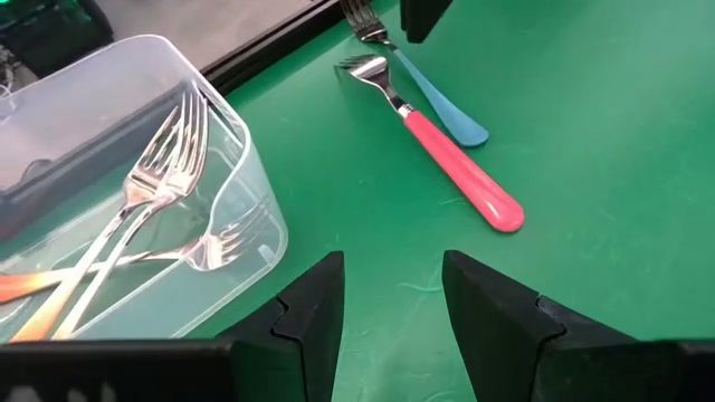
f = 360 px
Which one is more in the foreground, the point at x=85, y=336 or the point at x=573, y=207?
(a) the point at x=573, y=207
(b) the point at x=85, y=336
(b)

Let me check the distance from the point at x=534, y=162 to the point at x=560, y=98.
(a) 6 centimeters
(b) 9 centimeters
(a)

What depth does the camera see the point at x=521, y=31 at?
(a) 17 centimeters
(b) 50 centimeters
(c) 29 centimeters
(c)

Now find how far the point at x=284, y=97 is from the point at x=558, y=313.
(a) 26 centimeters
(b) 13 centimeters
(a)

Which is nearer to the camera, would you say: the point at x=558, y=313 or the point at x=534, y=162?
(a) the point at x=558, y=313
(b) the point at x=534, y=162
(a)

Looking at this photo, what's the depth of the point at x=284, y=97?
(a) 28 centimeters
(b) 17 centimeters
(a)

